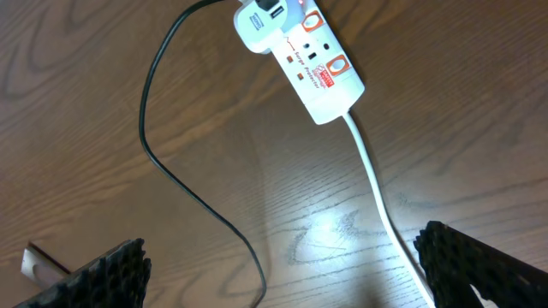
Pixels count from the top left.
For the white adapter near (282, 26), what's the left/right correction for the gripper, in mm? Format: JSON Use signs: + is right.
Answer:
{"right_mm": 10}
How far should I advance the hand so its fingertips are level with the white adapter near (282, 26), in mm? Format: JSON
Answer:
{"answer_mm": 228}
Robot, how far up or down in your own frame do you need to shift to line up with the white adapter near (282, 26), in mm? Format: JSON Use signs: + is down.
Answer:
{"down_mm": -71}
